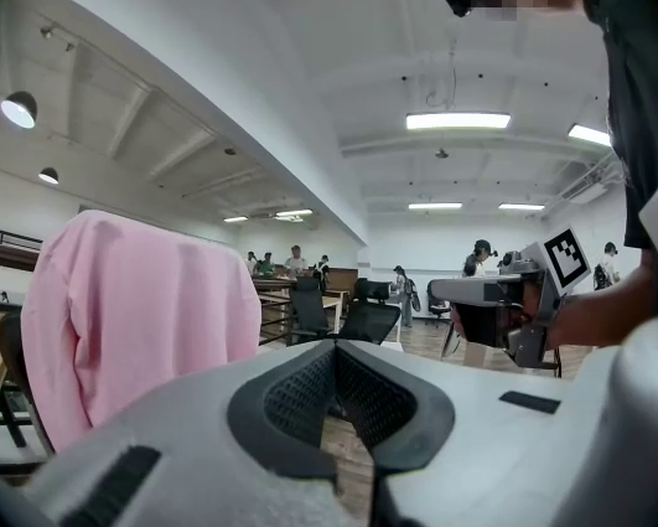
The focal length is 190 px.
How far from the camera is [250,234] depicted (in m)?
6.25

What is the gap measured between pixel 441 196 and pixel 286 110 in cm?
447.0

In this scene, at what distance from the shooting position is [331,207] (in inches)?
118.13

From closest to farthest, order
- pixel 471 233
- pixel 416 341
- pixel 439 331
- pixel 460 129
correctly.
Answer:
pixel 460 129 < pixel 416 341 < pixel 439 331 < pixel 471 233

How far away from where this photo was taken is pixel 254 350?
1.160 ft

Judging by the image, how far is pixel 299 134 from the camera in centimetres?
199.4

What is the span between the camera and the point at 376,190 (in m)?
4.73

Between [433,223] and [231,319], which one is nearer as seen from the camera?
[231,319]

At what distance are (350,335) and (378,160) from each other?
11.619ft

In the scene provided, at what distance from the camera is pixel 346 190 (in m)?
3.63

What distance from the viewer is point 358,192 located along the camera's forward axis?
4453 mm

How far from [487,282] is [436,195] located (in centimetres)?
544.1

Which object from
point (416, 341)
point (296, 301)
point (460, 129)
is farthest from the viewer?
point (416, 341)

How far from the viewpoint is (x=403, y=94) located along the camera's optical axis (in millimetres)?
2003

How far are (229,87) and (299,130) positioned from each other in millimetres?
1097

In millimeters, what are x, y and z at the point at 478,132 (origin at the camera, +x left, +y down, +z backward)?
(-2523, -2157, -2162)

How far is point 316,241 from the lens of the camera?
6.16 metres

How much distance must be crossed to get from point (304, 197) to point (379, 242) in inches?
141.43

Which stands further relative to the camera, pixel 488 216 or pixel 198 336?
pixel 488 216

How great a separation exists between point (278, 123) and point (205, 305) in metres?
2.08

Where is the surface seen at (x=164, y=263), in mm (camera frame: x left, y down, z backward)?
(218, 4, -201)

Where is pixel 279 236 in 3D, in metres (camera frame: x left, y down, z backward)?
(1.705, -0.927, -6.237)

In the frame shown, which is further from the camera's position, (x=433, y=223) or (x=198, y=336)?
(x=433, y=223)
